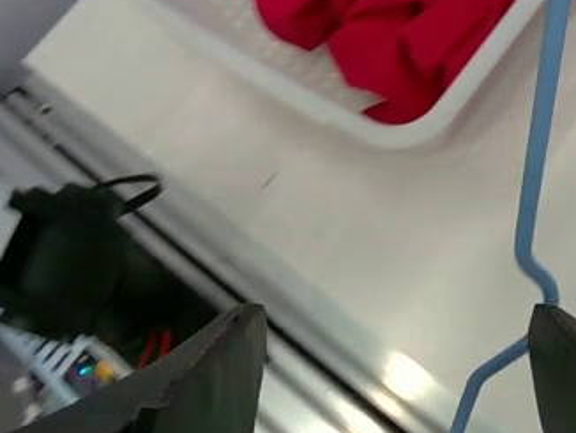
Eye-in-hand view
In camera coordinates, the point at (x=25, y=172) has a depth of 61.4cm.
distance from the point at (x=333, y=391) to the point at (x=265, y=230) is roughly 12.9cm
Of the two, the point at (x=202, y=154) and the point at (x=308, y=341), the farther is the point at (x=202, y=154).
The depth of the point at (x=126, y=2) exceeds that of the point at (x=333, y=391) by 19.6cm.
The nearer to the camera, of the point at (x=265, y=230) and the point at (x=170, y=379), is the point at (x=170, y=379).
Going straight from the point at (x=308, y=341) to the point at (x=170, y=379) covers 36.9cm.
